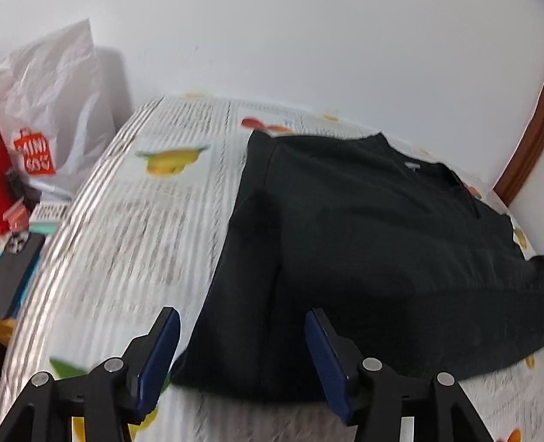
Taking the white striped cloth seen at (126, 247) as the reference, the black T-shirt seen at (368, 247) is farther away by 1.7 inches.
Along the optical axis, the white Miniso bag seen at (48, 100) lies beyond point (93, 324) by 5.0 inches.
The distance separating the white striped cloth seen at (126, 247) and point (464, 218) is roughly 17.1 inches.
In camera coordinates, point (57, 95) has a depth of 10.4 inches.
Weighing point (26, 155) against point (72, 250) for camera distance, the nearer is point (72, 250).
